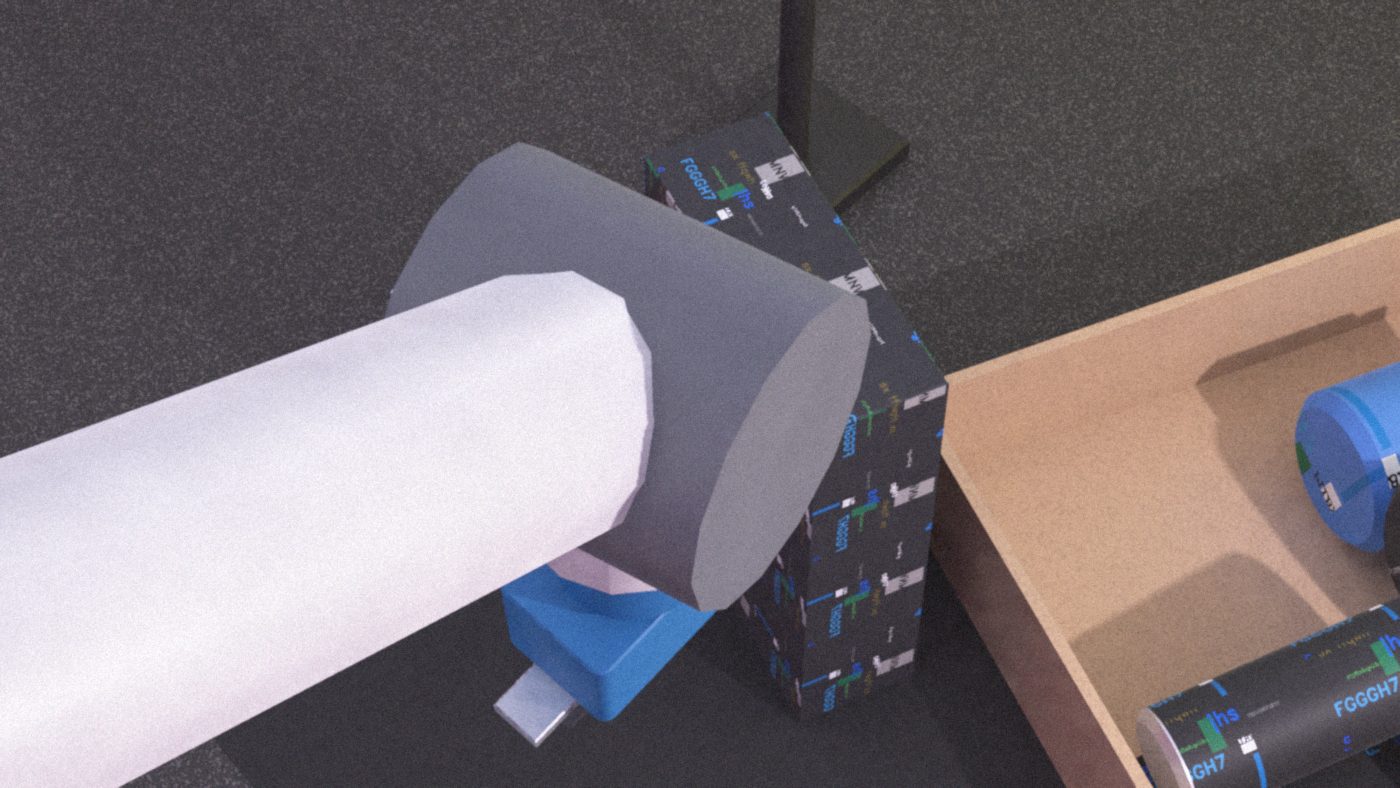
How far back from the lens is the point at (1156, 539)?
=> Its depth is about 4.3 feet.
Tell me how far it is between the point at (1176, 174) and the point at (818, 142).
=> It's about 0.6 feet.
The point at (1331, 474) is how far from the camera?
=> The point at (1331, 474) sits about 4.2 feet away.
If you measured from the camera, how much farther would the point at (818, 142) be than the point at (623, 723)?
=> It's 0.6 feet deeper.
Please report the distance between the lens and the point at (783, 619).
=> The point at (783, 619) sits about 4.0 feet away.
